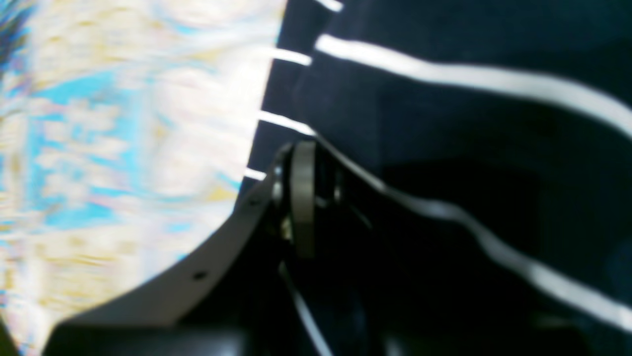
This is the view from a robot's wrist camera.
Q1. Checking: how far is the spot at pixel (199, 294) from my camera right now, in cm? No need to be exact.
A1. Around 5 centimeters

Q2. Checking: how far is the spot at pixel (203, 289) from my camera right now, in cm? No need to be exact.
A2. Around 5 centimeters

